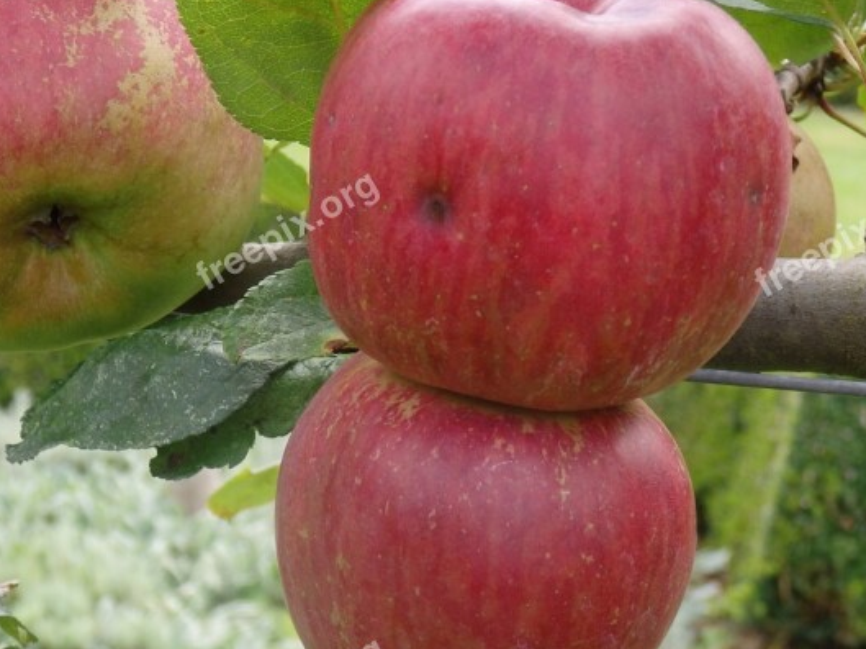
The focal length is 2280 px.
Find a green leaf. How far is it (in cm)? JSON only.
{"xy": [285, 5], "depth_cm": 42.9}
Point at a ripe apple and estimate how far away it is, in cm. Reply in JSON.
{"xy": [545, 182], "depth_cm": 38.5}
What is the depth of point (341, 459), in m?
0.42
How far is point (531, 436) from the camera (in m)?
0.42
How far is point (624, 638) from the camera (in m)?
0.43
